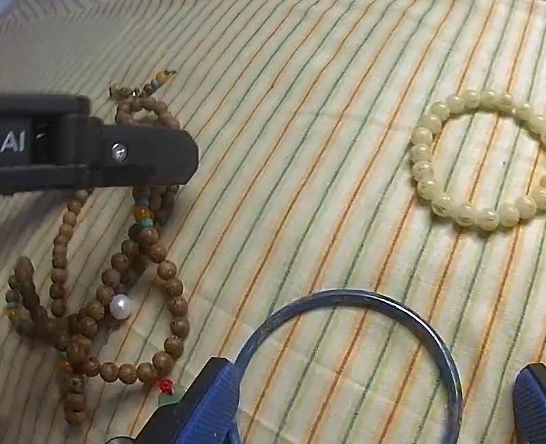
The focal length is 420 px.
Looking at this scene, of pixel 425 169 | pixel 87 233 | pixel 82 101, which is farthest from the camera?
pixel 87 233

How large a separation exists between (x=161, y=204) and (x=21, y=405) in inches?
4.22

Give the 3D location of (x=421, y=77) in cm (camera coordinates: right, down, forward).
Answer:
(5.8, -6.0, 15.8)

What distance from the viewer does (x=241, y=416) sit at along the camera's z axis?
0.394ft

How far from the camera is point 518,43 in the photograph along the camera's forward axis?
154mm

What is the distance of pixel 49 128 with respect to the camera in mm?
79

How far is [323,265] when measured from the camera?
0.438 feet

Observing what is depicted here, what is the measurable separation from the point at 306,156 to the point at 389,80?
0.159 feet

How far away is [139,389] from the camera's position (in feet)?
0.44

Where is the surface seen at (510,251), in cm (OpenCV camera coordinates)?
(7.4, 0.9, 11.8)

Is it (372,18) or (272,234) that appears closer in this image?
(272,234)

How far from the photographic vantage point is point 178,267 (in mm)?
149

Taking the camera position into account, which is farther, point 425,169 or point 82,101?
point 425,169

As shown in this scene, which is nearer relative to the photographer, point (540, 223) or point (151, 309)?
point (540, 223)

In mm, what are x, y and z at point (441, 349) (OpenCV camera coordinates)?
(47, 37, 111)

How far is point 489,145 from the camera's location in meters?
0.14

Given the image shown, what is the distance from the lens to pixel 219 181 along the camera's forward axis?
16.1cm

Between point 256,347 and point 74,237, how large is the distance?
10.0cm

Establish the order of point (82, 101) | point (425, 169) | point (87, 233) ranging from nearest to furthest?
point (82, 101)
point (425, 169)
point (87, 233)

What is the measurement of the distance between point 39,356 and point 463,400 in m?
0.16

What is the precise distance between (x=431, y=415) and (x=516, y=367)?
2.9 centimetres

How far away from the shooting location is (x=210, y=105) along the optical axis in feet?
0.60
